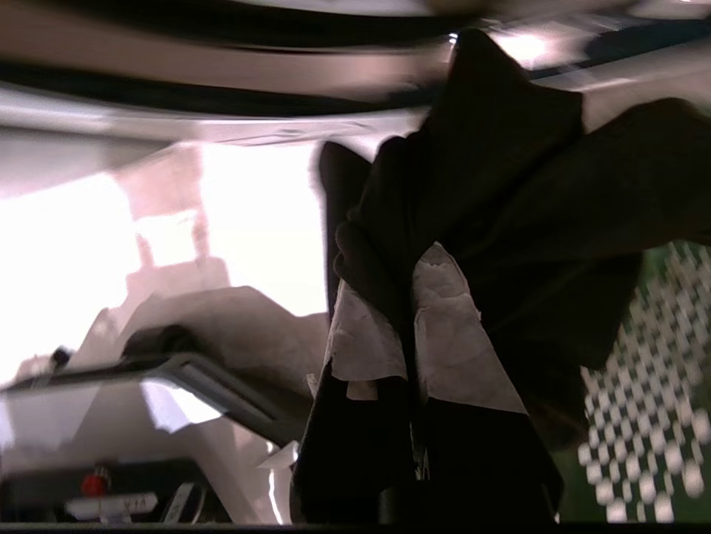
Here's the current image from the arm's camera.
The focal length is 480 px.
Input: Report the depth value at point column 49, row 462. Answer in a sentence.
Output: Point column 49, row 462 appears at a camera distance of 605 millimetres.
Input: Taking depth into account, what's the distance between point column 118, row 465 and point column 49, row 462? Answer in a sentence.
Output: From point column 118, row 465 to point column 49, row 462 it is 100 millimetres.
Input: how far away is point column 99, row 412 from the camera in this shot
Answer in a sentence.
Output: In camera coordinates, point column 99, row 412 has a depth of 575 millimetres.
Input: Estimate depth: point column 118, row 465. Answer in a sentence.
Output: The depth of point column 118, row 465 is 584 millimetres.
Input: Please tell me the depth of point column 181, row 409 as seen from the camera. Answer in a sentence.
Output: Relative to the camera, point column 181, row 409 sits at a depth of 552 millimetres.
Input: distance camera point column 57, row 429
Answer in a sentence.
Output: The estimated depth of point column 57, row 429 from the camera is 595 millimetres.
